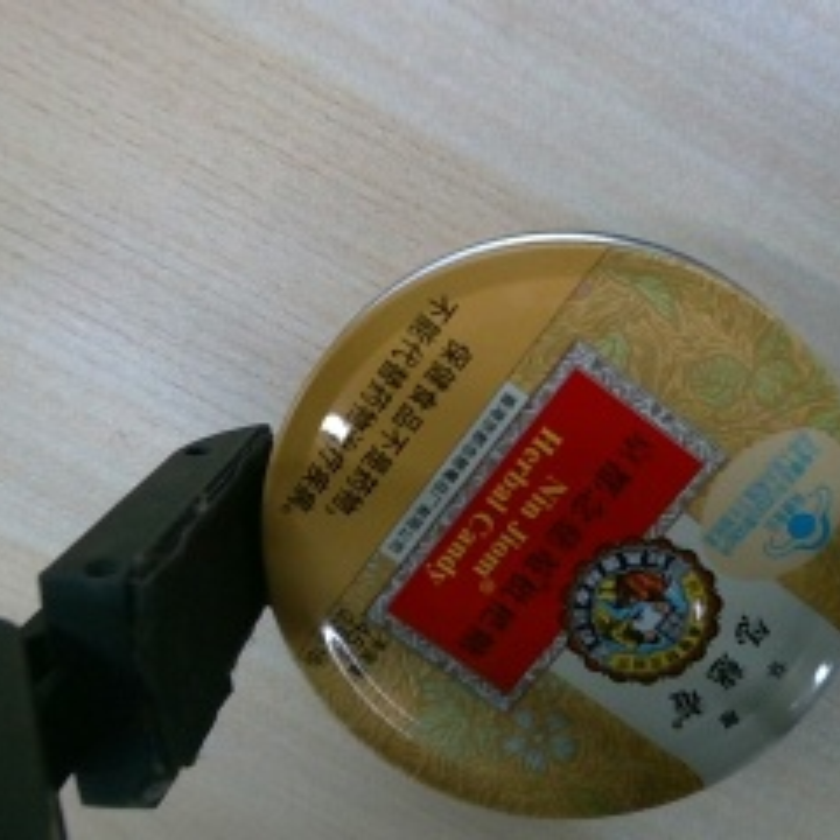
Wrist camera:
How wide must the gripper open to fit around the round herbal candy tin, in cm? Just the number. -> 6.9
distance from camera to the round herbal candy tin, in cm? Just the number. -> 8.6
